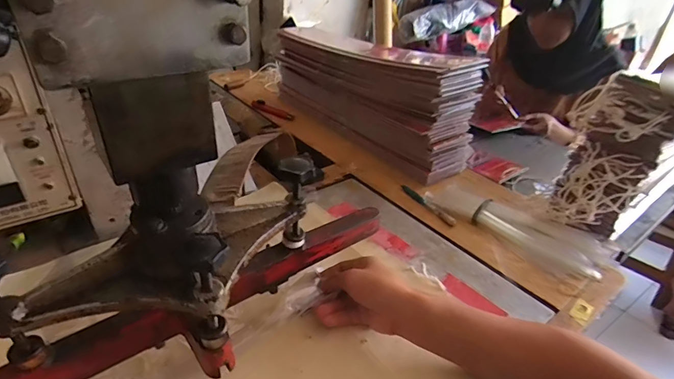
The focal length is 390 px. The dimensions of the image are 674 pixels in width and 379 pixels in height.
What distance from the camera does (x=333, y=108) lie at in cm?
95.9

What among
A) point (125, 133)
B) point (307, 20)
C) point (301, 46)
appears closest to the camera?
point (125, 133)

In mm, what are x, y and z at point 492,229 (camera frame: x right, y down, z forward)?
(253, 65, 636)

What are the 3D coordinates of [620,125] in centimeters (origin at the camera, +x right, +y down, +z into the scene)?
(42.3, -9.6, 58.3)

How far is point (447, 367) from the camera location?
1.320 ft

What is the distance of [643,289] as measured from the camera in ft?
6.470

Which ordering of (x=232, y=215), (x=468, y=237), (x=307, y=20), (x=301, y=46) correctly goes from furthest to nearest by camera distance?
(x=307, y=20)
(x=301, y=46)
(x=468, y=237)
(x=232, y=215)

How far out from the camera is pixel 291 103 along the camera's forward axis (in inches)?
42.86

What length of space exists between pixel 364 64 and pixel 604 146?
465 mm

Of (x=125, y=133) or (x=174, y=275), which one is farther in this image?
(x=174, y=275)

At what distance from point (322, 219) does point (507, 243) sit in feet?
0.966

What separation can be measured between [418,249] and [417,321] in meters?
0.194

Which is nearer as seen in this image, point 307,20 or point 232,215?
point 232,215

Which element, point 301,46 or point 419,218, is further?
point 301,46

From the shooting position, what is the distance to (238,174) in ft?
1.581

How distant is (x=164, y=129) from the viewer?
0.256 meters

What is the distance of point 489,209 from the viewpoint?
25.92 inches

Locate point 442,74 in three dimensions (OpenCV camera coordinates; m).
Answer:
(0.180, -0.196, 0.668)

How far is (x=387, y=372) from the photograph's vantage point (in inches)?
16.14

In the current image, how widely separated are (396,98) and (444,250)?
0.330 metres

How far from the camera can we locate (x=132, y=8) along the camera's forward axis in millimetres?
203

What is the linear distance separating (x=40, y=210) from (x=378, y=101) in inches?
23.88

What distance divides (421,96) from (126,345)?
23.31 inches
